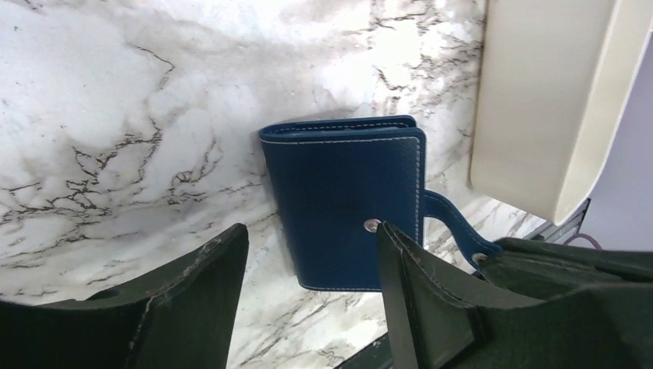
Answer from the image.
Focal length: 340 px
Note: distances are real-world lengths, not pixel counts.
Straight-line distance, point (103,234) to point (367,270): 128 mm.
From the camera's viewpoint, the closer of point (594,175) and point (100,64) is point (100,64).
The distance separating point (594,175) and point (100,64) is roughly 382 mm.
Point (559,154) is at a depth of 241 mm.
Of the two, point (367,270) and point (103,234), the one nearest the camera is point (103,234).
